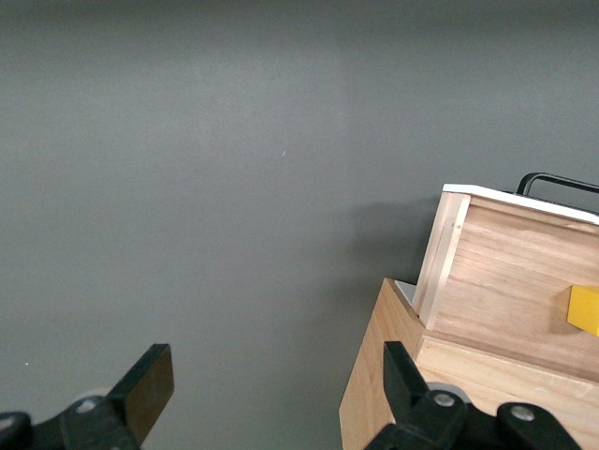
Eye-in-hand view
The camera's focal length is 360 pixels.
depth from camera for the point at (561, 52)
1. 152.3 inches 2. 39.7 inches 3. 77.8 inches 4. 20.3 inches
4.
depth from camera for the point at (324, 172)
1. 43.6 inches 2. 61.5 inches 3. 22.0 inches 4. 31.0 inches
3.
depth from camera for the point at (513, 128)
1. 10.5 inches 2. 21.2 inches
2.
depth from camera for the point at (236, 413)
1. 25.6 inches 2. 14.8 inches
1.
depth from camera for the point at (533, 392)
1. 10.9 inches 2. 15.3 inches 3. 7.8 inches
2.
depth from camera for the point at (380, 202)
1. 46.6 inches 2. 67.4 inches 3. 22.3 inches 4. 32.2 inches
3.
